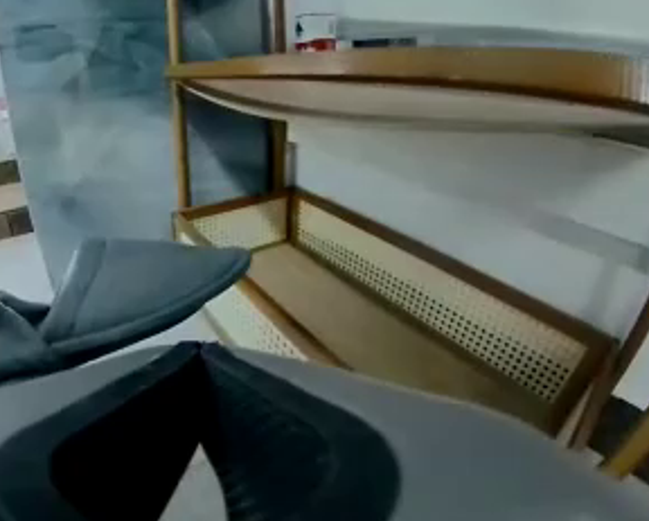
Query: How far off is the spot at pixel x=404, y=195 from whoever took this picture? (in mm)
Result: Around 591 millimetres.
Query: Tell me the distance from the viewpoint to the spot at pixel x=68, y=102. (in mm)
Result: Around 399 millimetres.
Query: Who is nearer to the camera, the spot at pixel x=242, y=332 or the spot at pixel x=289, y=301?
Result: The spot at pixel x=242, y=332.
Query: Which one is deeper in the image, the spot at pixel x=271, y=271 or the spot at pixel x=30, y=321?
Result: The spot at pixel x=271, y=271.
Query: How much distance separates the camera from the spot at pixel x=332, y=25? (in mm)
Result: Around 611 millimetres.
